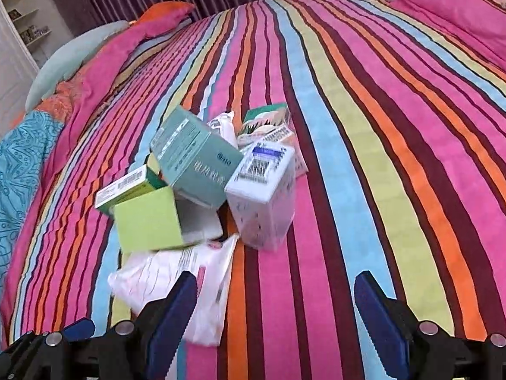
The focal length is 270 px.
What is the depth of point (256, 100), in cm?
36.4
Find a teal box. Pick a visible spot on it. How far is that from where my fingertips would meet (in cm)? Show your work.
Where the fingertips would meet: at (278, 279), depth ≈ 12.9 cm
Teal box: at (198, 161), depth ≈ 16.9 cm
Ahead = object depth - fingertip depth = 16.9 - 12.9 = 4.0 cm
Right of the fingertips ≈ -5.3 cm
Down from the fingertips ≈ -6.6 cm
Straight-line distance = sqrt(ahead^2 + right^2 + down^2) = sqrt(4.0^2 + (-5.3)^2 + (-6.6)^2) = 9.4 cm
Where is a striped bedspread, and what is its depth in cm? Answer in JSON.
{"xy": [433, 185], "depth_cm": 20.5}
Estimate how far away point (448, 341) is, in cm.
6.3
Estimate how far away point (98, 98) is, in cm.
59.9
